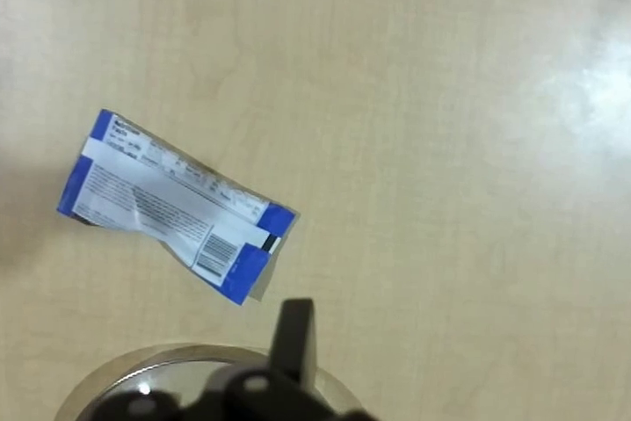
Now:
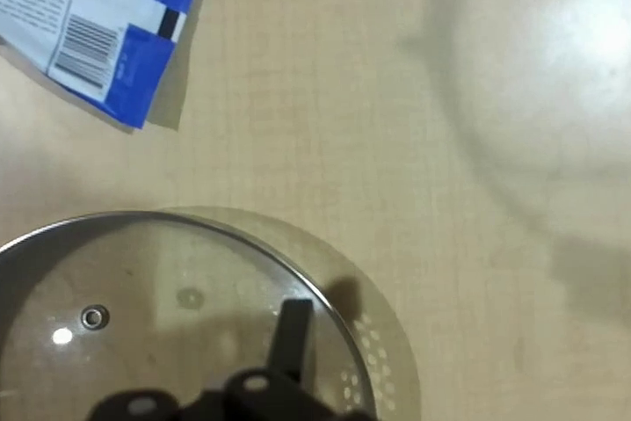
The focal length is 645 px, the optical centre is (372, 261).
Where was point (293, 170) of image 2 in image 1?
[328, 336]
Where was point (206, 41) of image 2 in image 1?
[289, 253]
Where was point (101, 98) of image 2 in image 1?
[219, 283]
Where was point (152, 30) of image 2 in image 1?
[258, 246]
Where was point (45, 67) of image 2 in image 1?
[190, 264]
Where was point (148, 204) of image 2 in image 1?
[231, 342]
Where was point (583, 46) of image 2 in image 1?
[525, 292]
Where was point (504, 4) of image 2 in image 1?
[480, 260]
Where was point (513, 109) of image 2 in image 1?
[475, 322]
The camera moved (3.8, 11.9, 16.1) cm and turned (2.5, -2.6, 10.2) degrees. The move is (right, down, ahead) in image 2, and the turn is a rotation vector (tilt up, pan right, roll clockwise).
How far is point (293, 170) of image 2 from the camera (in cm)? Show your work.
In image 1: (328, 336)
Lens distortion: small
Without the rotation = (328, 336) rotated by (-2.5, 2.6, -10.2) degrees = (374, 368)
Parallax in y = 368 - 170 = 198 px
Pixels from centre = 368 - 261 = 107 px
Depth = (focal length * move down - pixels from centre * move ahead) / parallax = (645 * 11.9 - 107 * 16.1) / 198 = (7675.5 - 1722.7) / 198 = 5952.8 / 198 = 30.1 cm
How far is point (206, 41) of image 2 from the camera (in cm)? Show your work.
In image 1: (289, 253)
Lens distortion: small
Without the rotation = (289, 253) rotated by (-2.5, 2.6, -10.2) degrees = (321, 293)
Parallax in y = 293 - 41 = 252 px
Pixels from centre = 293 - 261 = 32 px
Depth = (focal length * move down - pixels from centre * move ahead) / parallax = (645 * 11.9 - 32 * 16.1) / 252 = (7675.5 - 515.2) / 252 = 7160.3 / 252 = 28.4 cm
